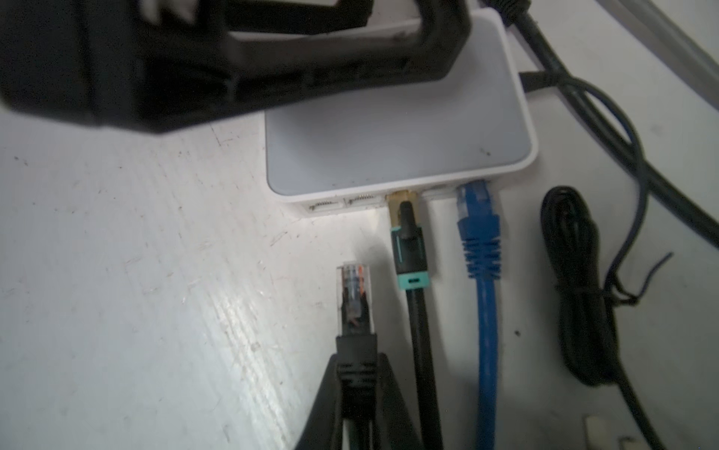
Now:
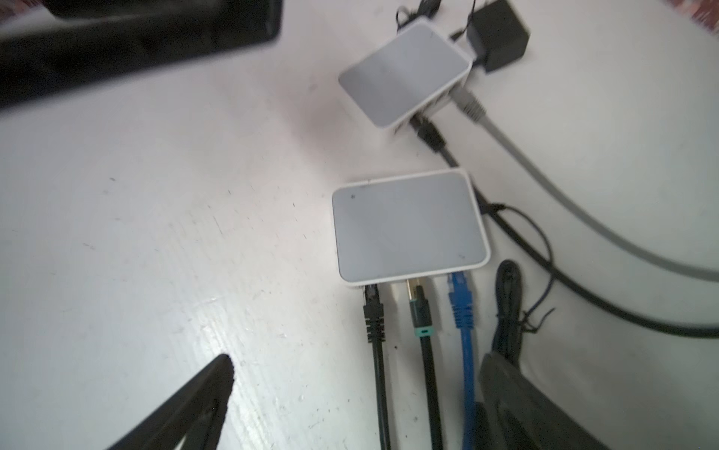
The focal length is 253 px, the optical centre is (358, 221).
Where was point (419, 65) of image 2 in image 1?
out of view
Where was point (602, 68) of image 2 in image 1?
out of view
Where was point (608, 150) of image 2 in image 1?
out of view
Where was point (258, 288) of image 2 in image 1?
[278, 229]
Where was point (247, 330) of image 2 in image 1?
[261, 295]
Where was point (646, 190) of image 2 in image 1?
out of view
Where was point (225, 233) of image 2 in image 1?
[223, 142]
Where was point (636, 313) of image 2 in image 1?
out of view
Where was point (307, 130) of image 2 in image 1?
out of view
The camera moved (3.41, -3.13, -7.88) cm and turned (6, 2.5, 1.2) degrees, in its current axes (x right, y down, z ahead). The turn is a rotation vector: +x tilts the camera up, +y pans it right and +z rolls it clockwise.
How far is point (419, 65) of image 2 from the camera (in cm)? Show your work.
Match in image 1: out of view, so can't triangulate
Depth by eye: about 21.9 cm
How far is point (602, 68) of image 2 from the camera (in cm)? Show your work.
Match in image 1: out of view, so can't triangulate
Depth by eye: about 24.8 cm
